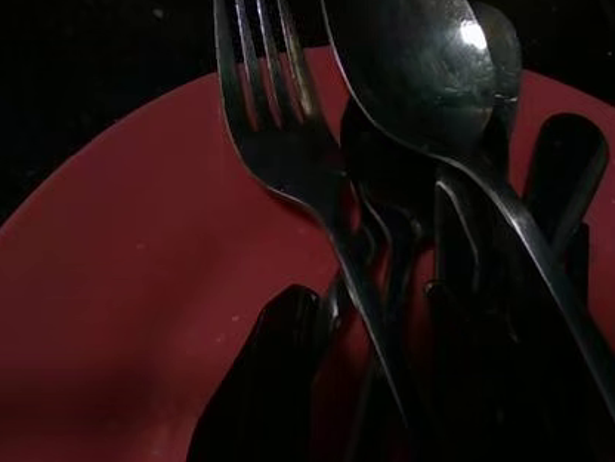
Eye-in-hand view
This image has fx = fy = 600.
Not the pixel distance, the real one: how far is pixel [367, 242] from pixel [365, 42]?
A: 0.7 in B: 1.1 in C: 1.9 in
C
how far away is pixel [367, 242] from the camera in this shot
A: 10.0 in B: 4.9 in
B
Does pixel [459, 126] sit beyond the 3.7 in mark from the camera?
A: Yes B: No
A
How far is pixel [365, 42] from where the picture was taken?
A: 10.9 in B: 5.4 in
B
Estimate the camera's range to pixel [494, 250].
A: 1.3 in B: 4.9 in C: 9.3 in D: 2.5 in
B
Estimate depth: pixel [303, 206].
A: 10.8 in B: 5.1 in C: 22.9 in
B
